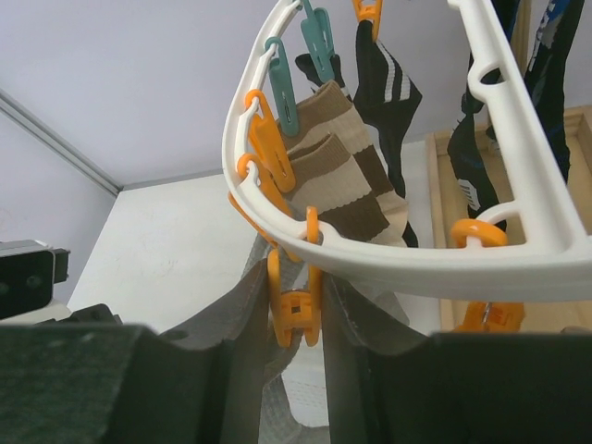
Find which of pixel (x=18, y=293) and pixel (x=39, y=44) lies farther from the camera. pixel (x=39, y=44)
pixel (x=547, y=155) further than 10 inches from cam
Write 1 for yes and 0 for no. 0
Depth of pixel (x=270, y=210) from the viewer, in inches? 5.6 inches
